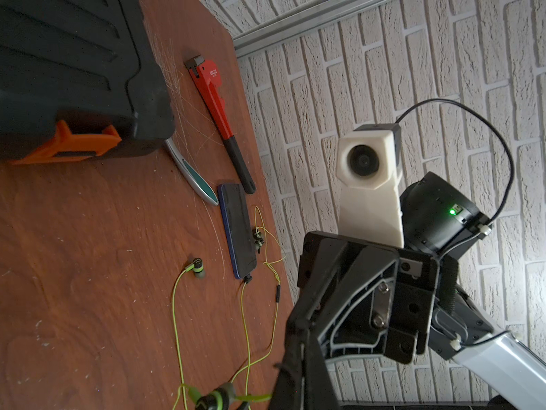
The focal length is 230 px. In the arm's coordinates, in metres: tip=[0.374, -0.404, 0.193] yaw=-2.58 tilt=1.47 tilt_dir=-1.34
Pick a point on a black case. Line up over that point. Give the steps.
Black case: pixel (69, 64)
Spot straight below the gripper: (23, 371)
Gap right in the picture ≈ -0.101 m (as if seen from straight overhead; perspective puts the point's pixel right of the landing spot)
Gap up in the picture ≈ 0.102 m
Picture right, in the arm's axes = (cos(yaw), sin(yaw)) = (cos(-2.58), sin(-2.58)) = (-0.846, -0.533)
Picture up, in the arm's axes = (-sin(yaw), cos(yaw)) = (0.533, -0.846)
Move = gap right × picture right + gap up × picture up = -0.101 × (-0.846, -0.533) + 0.102 × (0.533, -0.846) = (0.140, -0.032) m
New position = tip + move = (0.374, -0.404) + (0.140, -0.032) = (0.514, -0.436) m
Distance to move = √(0.140² + (-0.032)²) = 0.144 m
Lined up to begin with (within 0.02 m)? 0.144 ≥ 0.02, so no
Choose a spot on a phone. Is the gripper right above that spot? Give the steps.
Phone: pixel (232, 202)
Spot straight below the gripper: (23, 371)
Gap right in the picture ≈ 0.113 m
Gap up in the picture ≈ 0.236 m
Picture right, in the arm's axes = (cos(yaw), sin(yaw)) = (cos(-2.58), sin(-2.58)) = (-0.846, -0.533)
Picture up, in the arm's axes = (-sin(yaw), cos(yaw)) = (0.533, -0.846)
Move = gap right × picture right + gap up × picture up = 0.113 × (-0.846, -0.533) + 0.236 × (0.533, -0.846) = (0.030, -0.260) m
New position = tip + move = (0.374, -0.404) + (0.030, -0.260) = (0.404, -0.664) m
Distance to move = √(0.030² + (-0.260)²) = 0.262 m
Lined up (within 0.02 m)? 0.262 ≥ 0.02, so no
